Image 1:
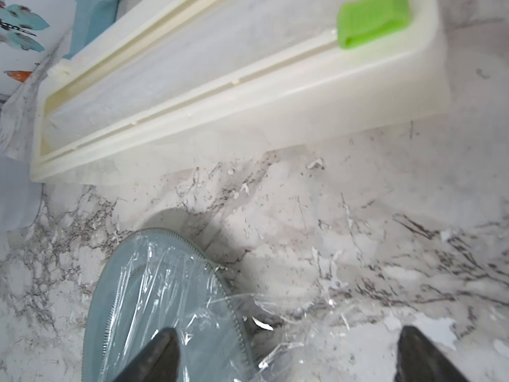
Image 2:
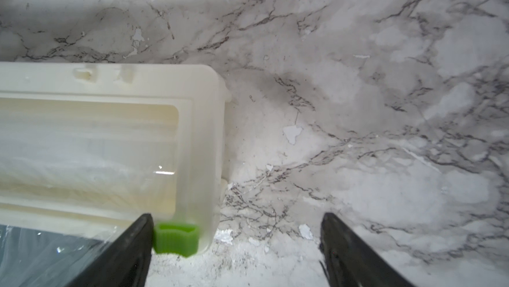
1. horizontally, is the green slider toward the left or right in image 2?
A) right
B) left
B
